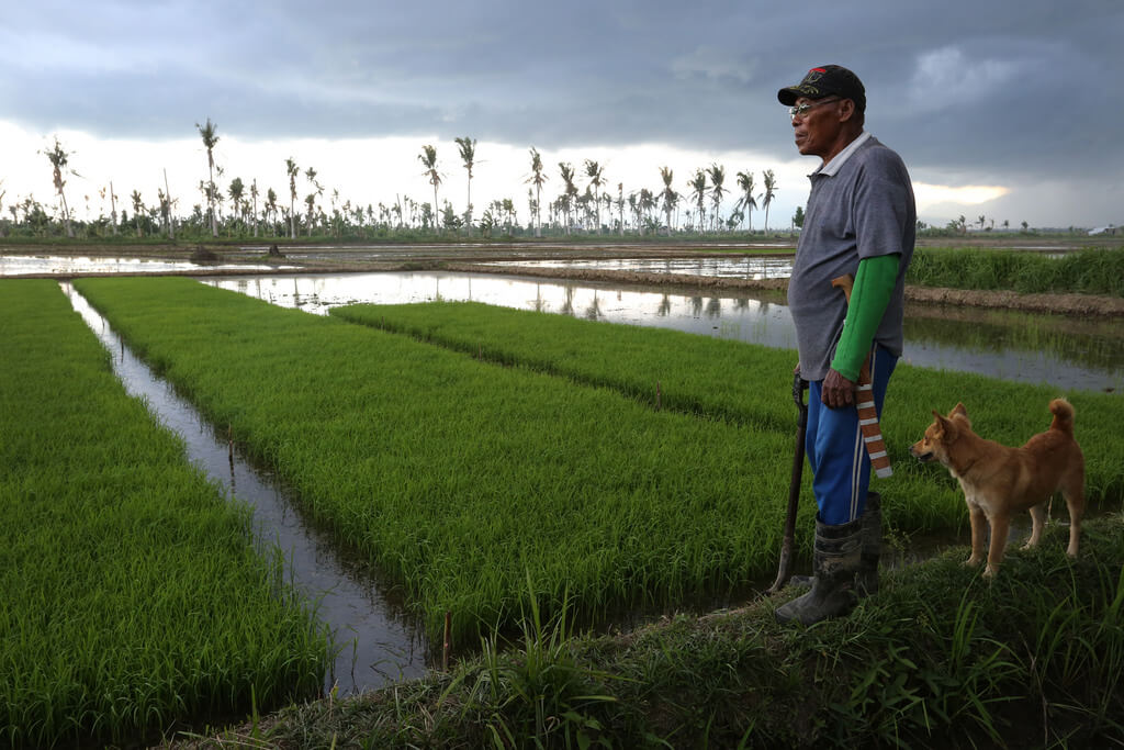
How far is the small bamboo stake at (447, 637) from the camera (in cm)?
206.6
